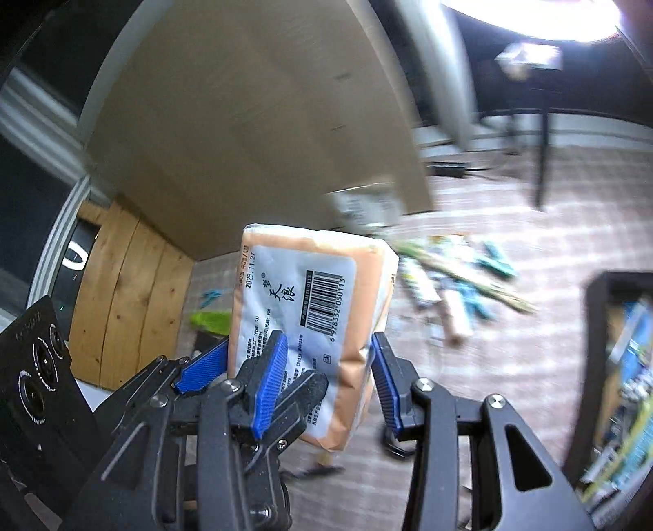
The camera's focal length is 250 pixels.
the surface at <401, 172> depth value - 0.29 metres
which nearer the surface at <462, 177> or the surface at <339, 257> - The surface at <339, 257>
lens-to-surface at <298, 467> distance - 0.27 metres
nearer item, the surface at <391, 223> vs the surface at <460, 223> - The surface at <460, 223>
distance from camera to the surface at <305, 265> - 0.11 metres
